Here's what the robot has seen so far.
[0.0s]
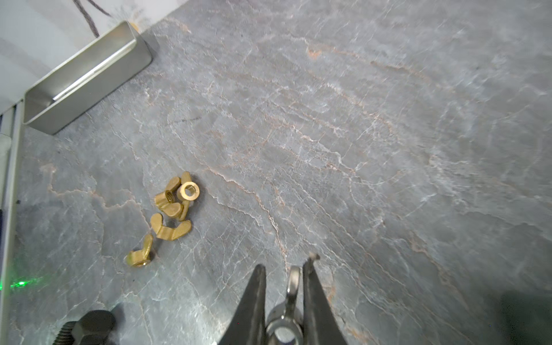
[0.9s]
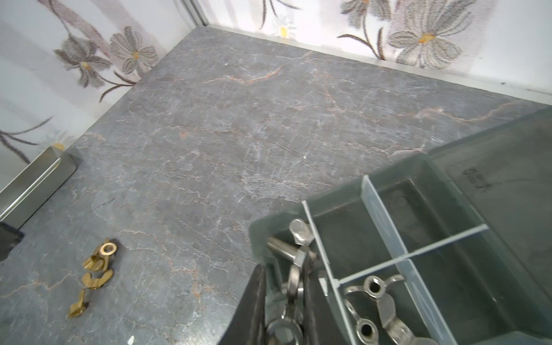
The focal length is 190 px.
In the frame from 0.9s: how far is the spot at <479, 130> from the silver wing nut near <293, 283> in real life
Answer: approximately 30.2 cm
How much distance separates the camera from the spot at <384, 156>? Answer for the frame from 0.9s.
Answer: approximately 25.8 cm
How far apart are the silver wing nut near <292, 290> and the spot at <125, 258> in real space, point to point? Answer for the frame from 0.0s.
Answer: approximately 20.7 cm
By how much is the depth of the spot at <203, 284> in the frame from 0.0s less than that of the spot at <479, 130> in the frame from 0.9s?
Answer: 7.0 cm
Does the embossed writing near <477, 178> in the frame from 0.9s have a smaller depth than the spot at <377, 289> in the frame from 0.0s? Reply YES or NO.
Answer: NO
